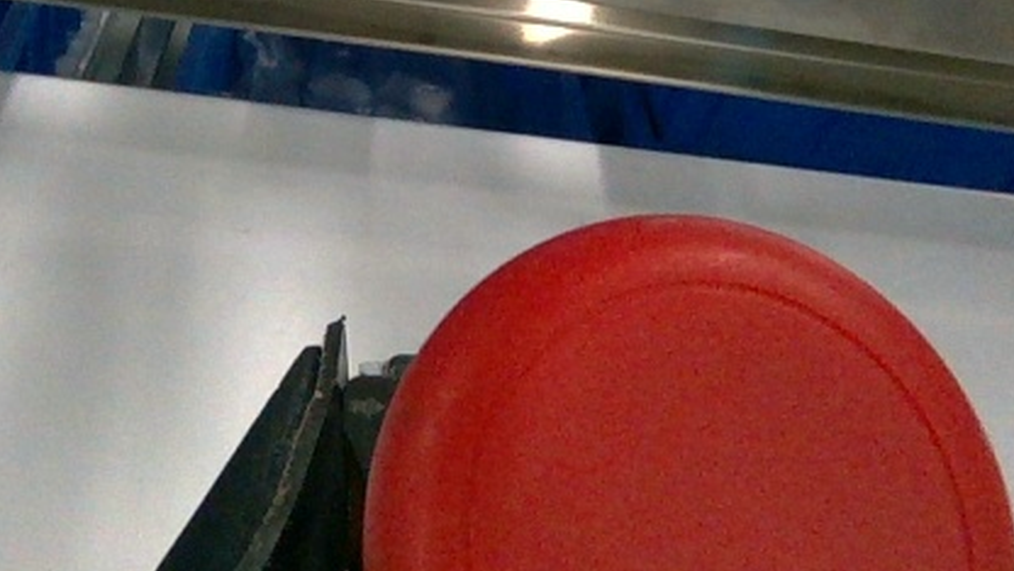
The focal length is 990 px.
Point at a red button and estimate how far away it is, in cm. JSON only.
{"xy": [688, 491], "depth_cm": 6.4}
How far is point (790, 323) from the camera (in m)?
0.07
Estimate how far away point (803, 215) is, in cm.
46.4
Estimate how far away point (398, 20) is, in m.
0.36
